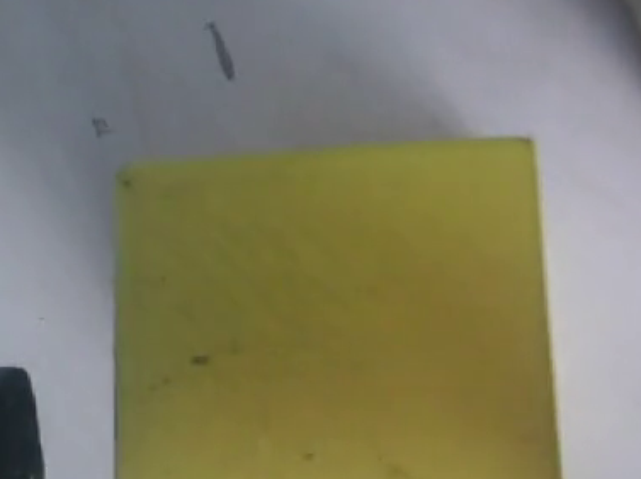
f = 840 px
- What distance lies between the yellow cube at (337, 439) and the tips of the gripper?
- Estimated at 0.4 inches.
